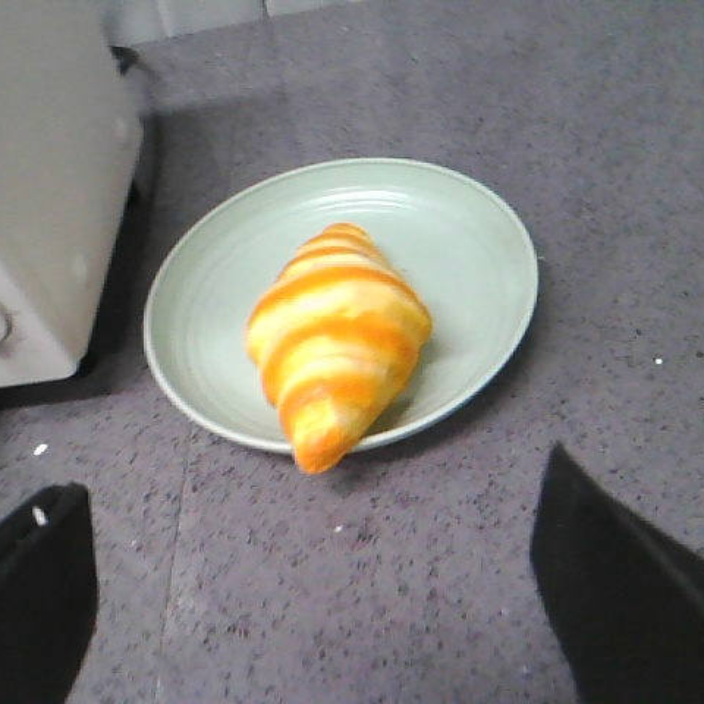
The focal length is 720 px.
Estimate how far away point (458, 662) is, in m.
0.264
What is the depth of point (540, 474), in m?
0.303
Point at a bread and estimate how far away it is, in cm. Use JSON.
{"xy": [339, 329], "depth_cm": 29.7}
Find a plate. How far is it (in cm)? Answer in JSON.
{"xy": [448, 233], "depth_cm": 38.8}
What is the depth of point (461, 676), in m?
0.260
